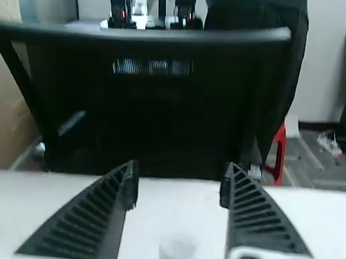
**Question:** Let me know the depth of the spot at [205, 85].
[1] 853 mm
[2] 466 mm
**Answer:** [2]

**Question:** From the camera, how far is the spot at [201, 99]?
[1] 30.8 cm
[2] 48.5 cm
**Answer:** [2]

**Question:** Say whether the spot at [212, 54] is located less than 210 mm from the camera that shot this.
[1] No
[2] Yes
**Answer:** [1]

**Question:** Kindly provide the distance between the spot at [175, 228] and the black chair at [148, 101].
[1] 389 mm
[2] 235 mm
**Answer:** [2]

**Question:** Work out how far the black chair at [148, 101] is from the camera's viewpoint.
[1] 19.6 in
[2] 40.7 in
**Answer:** [1]

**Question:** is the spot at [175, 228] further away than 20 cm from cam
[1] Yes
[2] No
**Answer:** [1]

